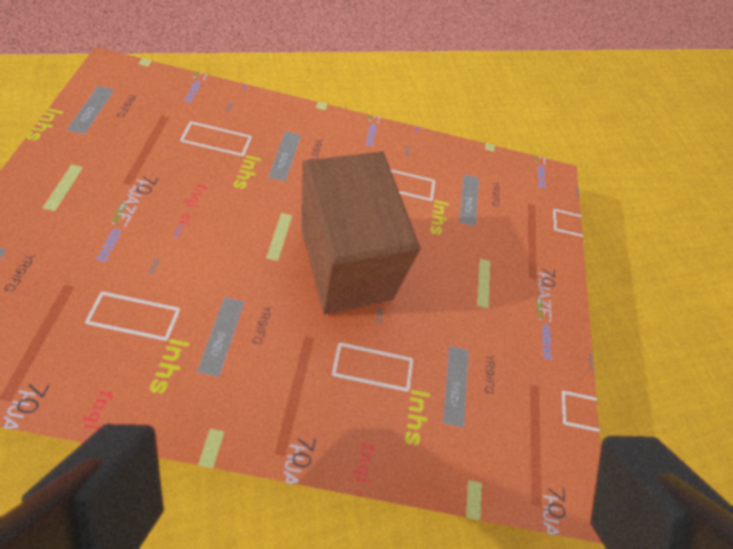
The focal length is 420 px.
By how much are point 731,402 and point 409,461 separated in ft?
0.473

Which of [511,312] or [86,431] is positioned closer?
[86,431]

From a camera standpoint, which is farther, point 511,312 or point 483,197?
point 483,197

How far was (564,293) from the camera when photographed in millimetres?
145

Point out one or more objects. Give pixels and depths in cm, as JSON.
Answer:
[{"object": "block", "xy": [355, 230], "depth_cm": 10.1}, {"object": "book", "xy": [236, 329], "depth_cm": 12.2}]

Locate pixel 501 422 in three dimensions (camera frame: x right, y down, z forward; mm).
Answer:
(39, 44, 122)

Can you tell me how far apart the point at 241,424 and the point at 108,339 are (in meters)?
0.045

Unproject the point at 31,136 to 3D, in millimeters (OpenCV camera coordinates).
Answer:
(-114, -47, 141)

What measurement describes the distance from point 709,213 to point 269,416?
235mm

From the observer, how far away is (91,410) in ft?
0.352

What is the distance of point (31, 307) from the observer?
116mm

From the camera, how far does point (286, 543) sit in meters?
0.123

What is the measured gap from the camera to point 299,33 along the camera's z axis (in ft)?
4.390

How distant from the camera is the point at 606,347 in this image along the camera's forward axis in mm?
169

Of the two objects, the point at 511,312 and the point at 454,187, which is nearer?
the point at 511,312

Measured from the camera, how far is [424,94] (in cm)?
21.9

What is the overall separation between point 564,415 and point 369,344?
63mm

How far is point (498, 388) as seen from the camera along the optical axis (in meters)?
0.126
